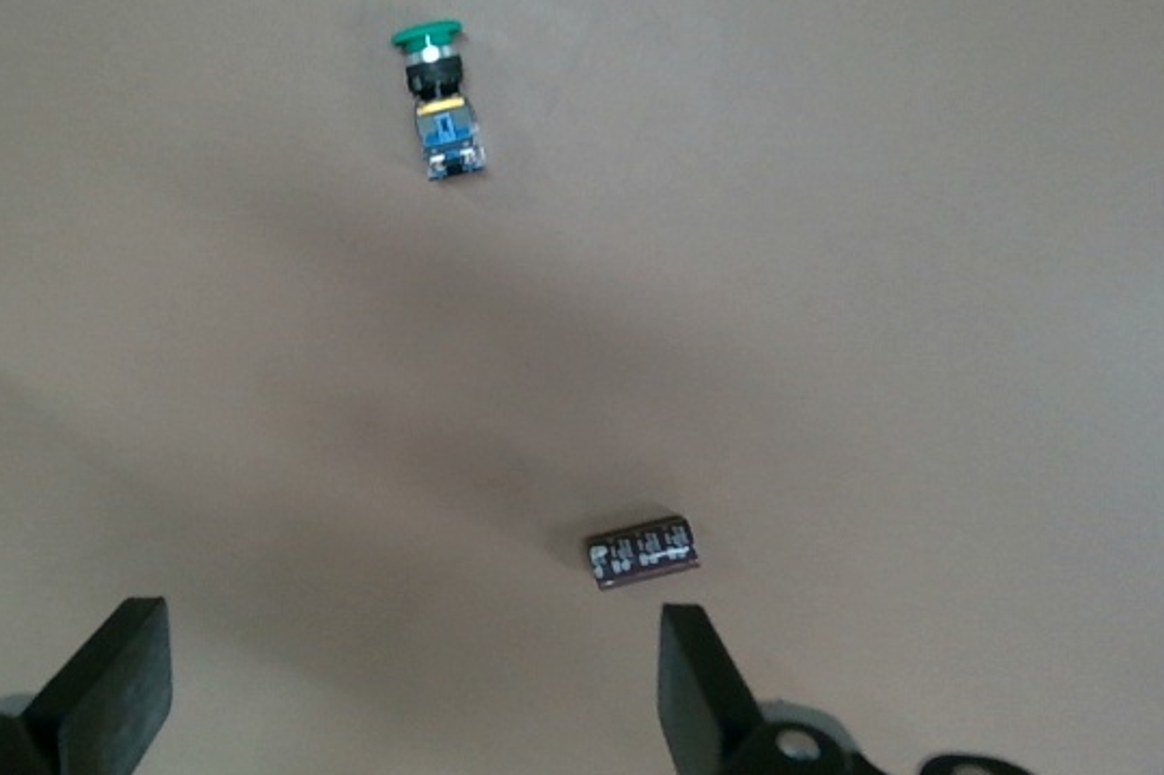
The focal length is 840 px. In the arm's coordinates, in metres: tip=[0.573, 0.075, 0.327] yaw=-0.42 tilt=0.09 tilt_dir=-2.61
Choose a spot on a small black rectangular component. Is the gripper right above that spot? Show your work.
Small black rectangular component: at (653, 549)
Going straight down, the gripper lands at: (484, 315)
Offset right in the picture ≈ 0.097 m
Offset up in the picture ≈ -0.136 m
Picture right, in the arm's axes = (cos(yaw), sin(yaw)) = (cos(-0.42), sin(-0.42)) = (0.913, -0.408)
Picture up, in the arm's axes = (-sin(yaw), cos(yaw)) = (0.408, 0.913)
Move = offset right · picture right + offset up · picture up = 0.097 · (0.913, -0.408) + (-0.136) · (0.408, 0.913) = (0.033, -0.164) m
Target = tip + move = (0.573, 0.075) + (0.033, -0.164) = (0.606, -0.089) m
Length of the move = √(0.033² + (-0.164)²) = 0.167 m
Lined up (within 0.02 m)? 0.167 ≥ 0.02, so no
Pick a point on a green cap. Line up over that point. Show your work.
Green cap: at (432, 35)
Going straight down, the gripper lands at: (484, 315)
Offset right in the picture ≈ -0.024 m
Offset up in the picture ≈ 0.151 m
Picture right, in the arm's axes = (cos(yaw), sin(yaw)) = (cos(-0.42), sin(-0.42)) = (0.913, -0.408)
Picture up, in the arm's axes = (-sin(yaw), cos(yaw)) = (0.408, 0.913)
Move = offset right · picture right + offset up · picture up = -0.024 · (0.913, -0.408) + 0.151 · (0.408, 0.913) = (0.040, 0.148) m
Target = tip + move = (0.573, 0.075) + (0.040, 0.148) = (0.613, 0.223) m
Length of the move = √(0.040² + 0.148²) = 0.153 m
Lined up already (within 0.02 m)? 0.153 ≥ 0.02, so no
